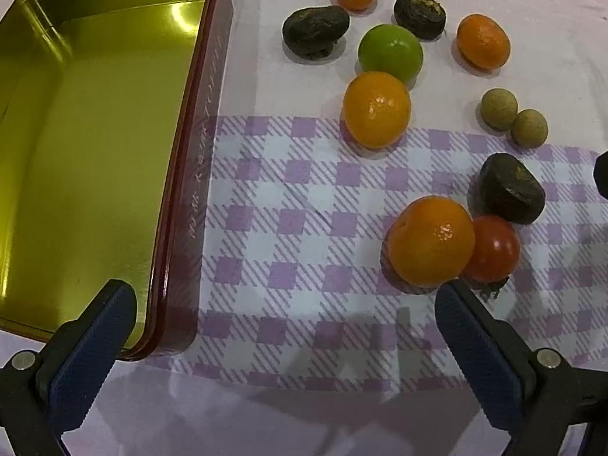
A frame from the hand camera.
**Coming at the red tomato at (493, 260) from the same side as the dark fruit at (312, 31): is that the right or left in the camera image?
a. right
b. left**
b

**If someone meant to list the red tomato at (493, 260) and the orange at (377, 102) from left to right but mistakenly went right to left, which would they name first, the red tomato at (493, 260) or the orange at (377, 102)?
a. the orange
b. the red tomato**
b

